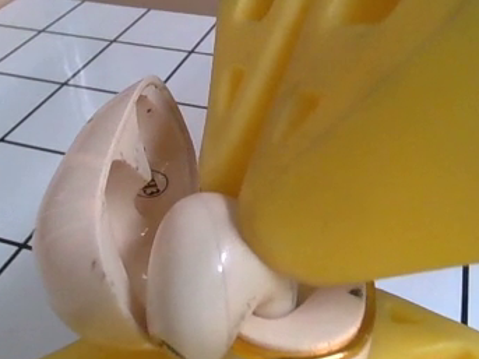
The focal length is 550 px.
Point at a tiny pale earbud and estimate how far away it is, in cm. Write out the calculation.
Position in the image: (208, 281)
Edge pixels: (161, 226), (238, 331)
Span in the image = √((238 - 161)² + (331 - 226)²) = 130 px
True span ≈ 1.4 cm
Depth = focal length · true span / span in the image = 550 · 1.4 / 130 = 5.9 cm
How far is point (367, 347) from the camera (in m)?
0.064
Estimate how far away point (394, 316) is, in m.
0.075
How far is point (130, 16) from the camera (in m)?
0.706
